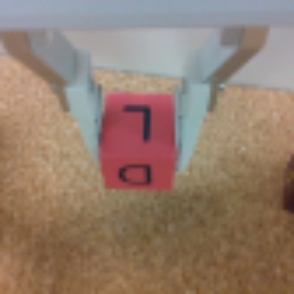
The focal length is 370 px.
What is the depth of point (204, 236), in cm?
23.7
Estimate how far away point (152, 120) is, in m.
0.183
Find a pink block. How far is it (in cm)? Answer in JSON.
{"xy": [138, 152], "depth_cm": 17.3}
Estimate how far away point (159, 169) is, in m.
0.185
